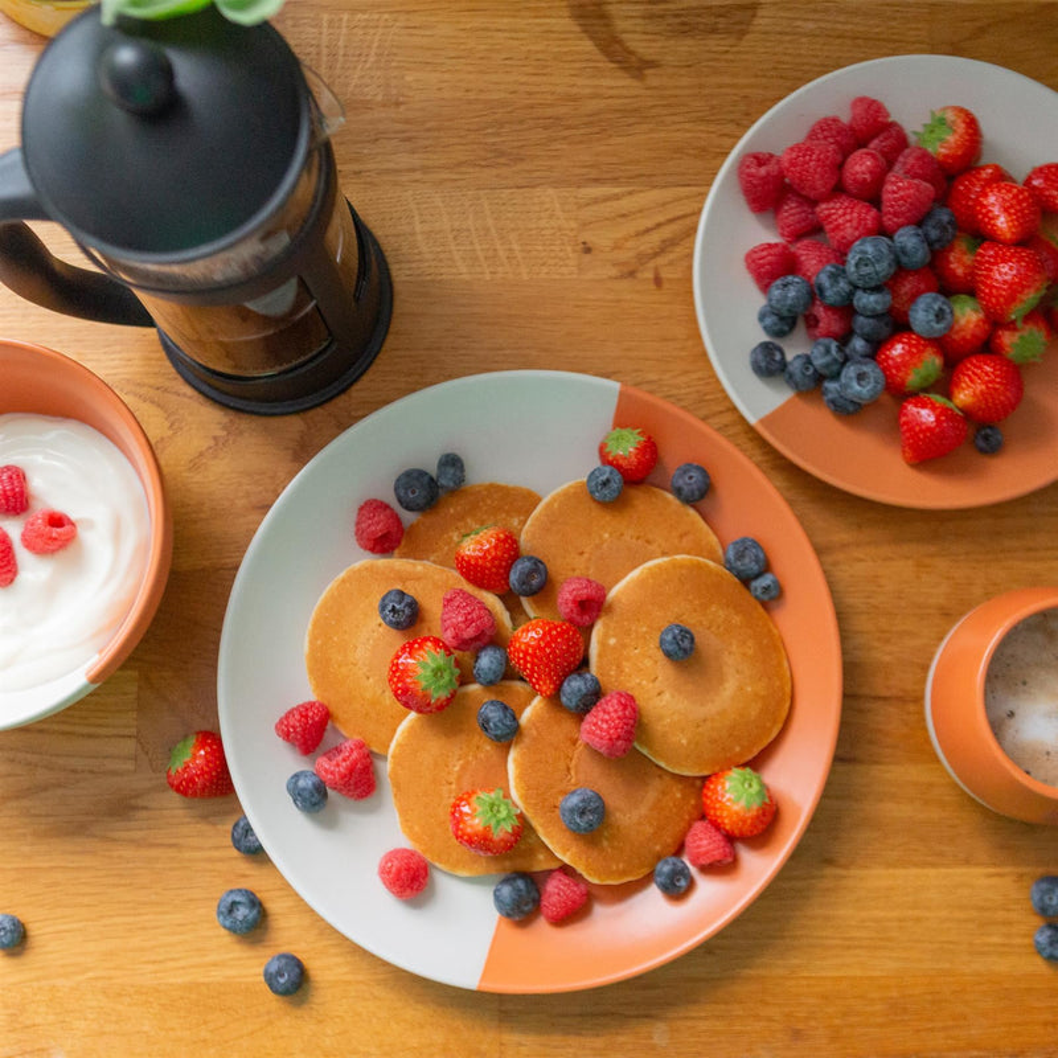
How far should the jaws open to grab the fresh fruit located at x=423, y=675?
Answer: 3.0 cm.
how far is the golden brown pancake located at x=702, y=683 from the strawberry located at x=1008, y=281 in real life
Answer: 21.7 cm.
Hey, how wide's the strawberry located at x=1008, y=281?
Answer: 3.2 cm.
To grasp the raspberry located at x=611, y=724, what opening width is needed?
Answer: 2.1 cm.
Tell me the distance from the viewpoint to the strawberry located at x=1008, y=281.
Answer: 65.9 cm.
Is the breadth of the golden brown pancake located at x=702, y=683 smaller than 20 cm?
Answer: Yes.
